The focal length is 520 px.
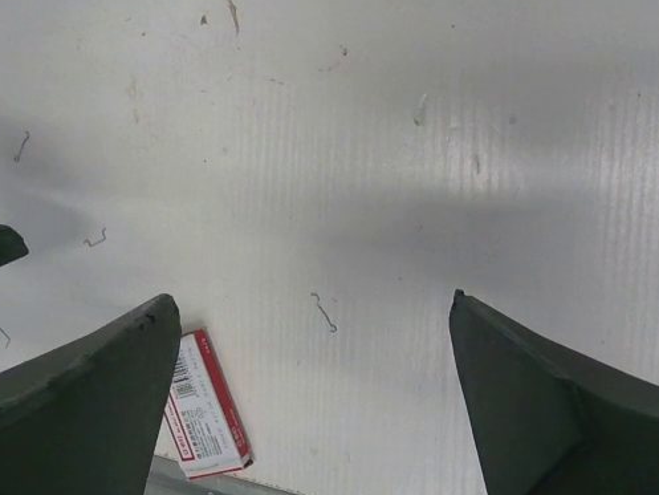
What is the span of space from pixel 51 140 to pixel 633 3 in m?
0.283

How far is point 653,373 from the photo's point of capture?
19.4 centimetres

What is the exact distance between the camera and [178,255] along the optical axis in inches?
10.43

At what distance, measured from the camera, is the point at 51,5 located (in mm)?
270

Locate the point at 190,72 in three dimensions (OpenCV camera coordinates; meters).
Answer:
(-0.067, -0.084, 0.245)

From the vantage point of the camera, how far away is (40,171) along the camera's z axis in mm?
291

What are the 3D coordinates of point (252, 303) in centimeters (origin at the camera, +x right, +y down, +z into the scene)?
(-3.8, 2.7, 25.3)

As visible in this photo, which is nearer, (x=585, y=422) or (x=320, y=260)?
(x=585, y=422)

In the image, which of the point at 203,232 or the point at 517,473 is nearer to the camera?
the point at 517,473

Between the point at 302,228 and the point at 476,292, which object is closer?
the point at 476,292

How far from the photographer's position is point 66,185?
0.935 feet

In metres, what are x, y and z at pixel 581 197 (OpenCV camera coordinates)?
(0.094, -0.019, 0.194)

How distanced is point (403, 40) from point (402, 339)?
12.5 cm

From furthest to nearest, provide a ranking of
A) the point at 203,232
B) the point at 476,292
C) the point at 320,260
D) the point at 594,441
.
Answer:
the point at 203,232, the point at 320,260, the point at 476,292, the point at 594,441

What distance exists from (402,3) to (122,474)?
19.0 cm

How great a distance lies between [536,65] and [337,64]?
7.9 cm

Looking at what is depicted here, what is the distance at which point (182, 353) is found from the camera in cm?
25.5

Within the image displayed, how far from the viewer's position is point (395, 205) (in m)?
0.220

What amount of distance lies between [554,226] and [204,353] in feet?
0.560

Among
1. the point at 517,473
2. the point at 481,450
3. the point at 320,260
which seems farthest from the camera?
the point at 320,260

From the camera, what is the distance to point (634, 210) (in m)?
0.188

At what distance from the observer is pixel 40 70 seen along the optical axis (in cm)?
27.9

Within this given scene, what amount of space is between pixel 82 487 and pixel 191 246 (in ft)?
0.589
